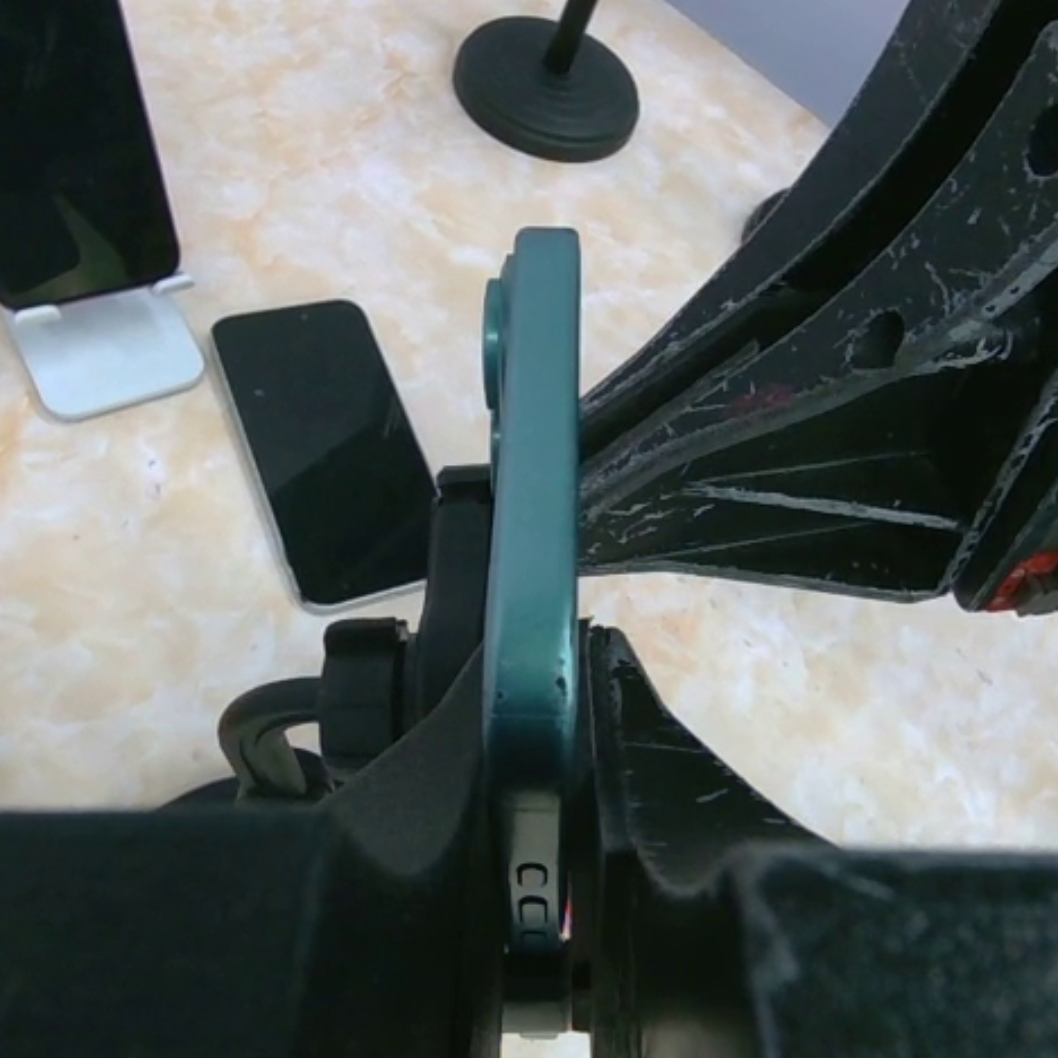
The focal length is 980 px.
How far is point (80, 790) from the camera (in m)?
0.333
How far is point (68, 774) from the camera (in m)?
0.334
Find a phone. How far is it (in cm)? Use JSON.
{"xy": [16, 50], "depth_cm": 32.7}
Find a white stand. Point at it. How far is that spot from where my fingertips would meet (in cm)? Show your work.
Where the fingertips would meet: pixel (549, 652), depth: about 14.9 cm
White stand: pixel (111, 353), depth: about 41.1 cm
Ahead = object depth - fingertip depth = 41.1 - 14.9 = 26.2 cm
Right of the fingertips: about -18.4 cm
Down from the fingertips: about -9.1 cm
Distance = sqrt(ahead^2 + right^2 + down^2) = sqrt(26.2^2 + (-18.4)^2 + (-9.1)^2) = 33.3 cm
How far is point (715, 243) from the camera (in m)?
0.565
